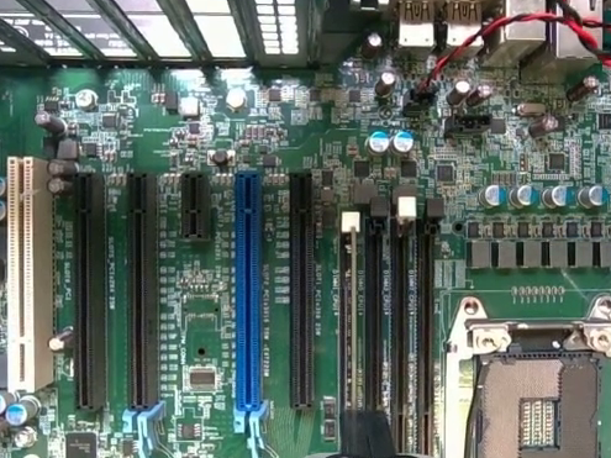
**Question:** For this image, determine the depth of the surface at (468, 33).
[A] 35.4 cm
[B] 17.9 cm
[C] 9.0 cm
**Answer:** B

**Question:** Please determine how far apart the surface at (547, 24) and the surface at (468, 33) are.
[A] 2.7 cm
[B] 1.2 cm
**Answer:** A

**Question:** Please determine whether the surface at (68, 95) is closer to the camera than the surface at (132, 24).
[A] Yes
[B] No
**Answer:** B

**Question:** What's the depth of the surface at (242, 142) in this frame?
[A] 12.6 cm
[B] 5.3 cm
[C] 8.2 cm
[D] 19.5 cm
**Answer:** D

